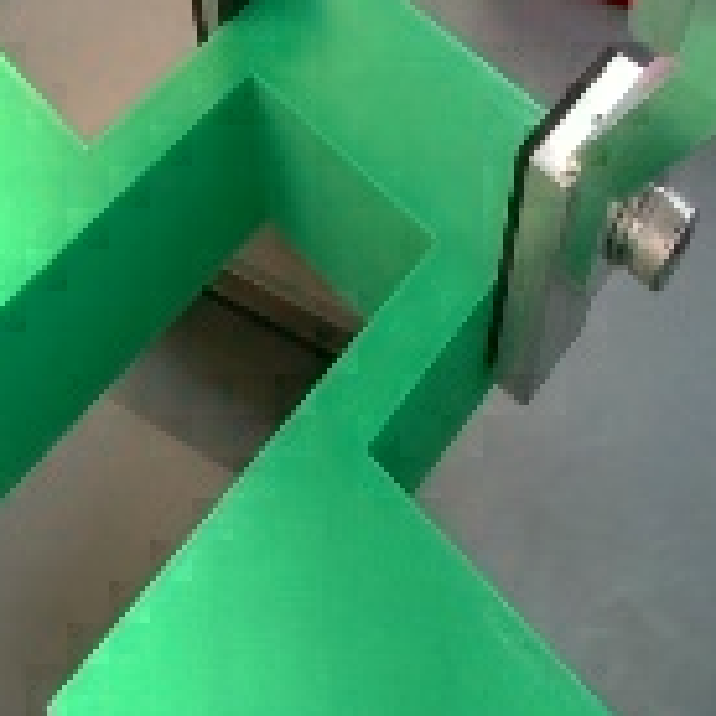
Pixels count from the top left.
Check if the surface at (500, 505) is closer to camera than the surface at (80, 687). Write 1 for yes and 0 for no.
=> 0
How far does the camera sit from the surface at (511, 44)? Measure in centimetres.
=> 36.2
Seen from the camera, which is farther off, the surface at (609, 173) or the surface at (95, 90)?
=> surface at (95, 90)
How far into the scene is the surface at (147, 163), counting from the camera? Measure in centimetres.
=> 14.3
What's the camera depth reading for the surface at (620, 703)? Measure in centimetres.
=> 22.8
